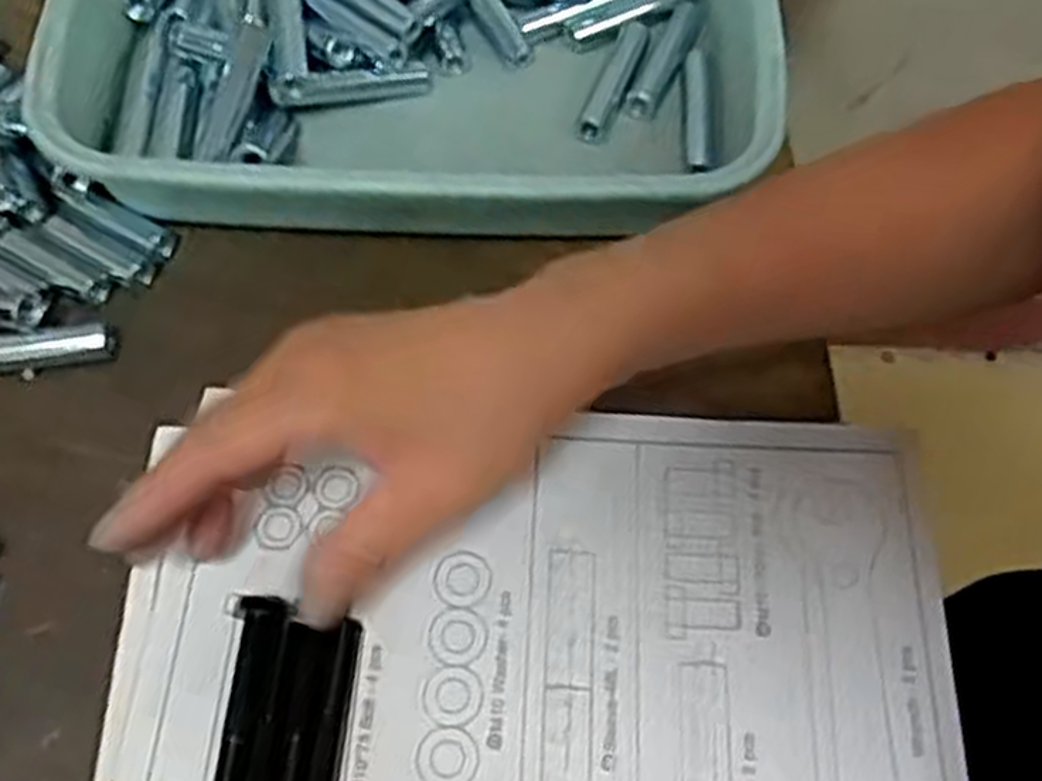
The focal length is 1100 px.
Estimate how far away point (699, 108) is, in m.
0.513
